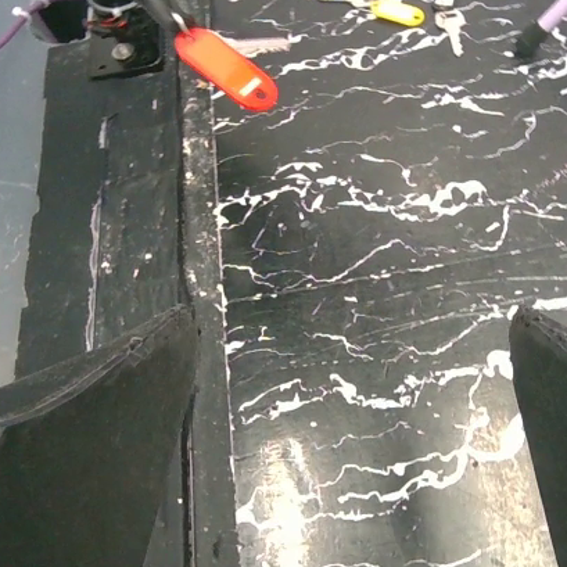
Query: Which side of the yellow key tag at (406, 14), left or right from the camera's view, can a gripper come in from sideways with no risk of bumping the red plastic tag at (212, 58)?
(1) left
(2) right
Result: 2
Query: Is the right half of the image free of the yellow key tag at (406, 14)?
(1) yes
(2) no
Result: 2
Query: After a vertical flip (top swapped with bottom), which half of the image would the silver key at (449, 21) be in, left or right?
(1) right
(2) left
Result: 1
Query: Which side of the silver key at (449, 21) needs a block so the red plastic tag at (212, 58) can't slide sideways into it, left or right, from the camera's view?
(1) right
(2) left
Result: 2
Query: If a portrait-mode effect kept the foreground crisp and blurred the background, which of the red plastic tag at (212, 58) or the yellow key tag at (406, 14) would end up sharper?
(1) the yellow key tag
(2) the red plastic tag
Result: 2
